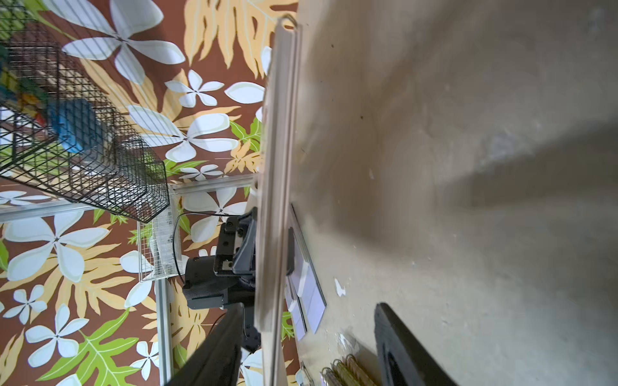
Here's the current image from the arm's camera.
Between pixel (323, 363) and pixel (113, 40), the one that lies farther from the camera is pixel (323, 363).
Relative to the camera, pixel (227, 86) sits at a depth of 42.4 centimeters.
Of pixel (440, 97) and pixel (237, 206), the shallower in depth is pixel (440, 97).
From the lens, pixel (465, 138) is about 9.8 centimeters away.
